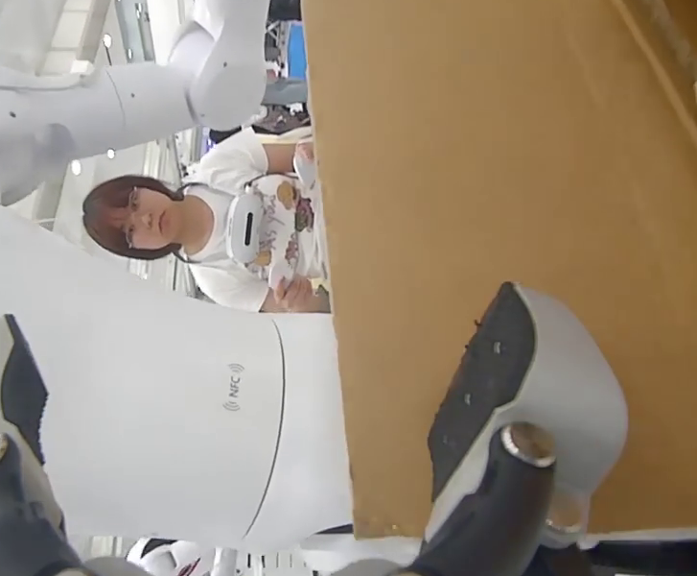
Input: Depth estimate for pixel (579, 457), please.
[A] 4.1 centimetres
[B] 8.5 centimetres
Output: [B]
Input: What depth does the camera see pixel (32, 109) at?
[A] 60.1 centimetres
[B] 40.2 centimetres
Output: [B]
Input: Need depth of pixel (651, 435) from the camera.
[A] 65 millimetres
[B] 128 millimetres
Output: [B]
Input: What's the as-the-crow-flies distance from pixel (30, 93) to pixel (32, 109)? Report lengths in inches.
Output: 0.6 inches
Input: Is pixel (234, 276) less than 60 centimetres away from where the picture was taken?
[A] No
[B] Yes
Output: [A]
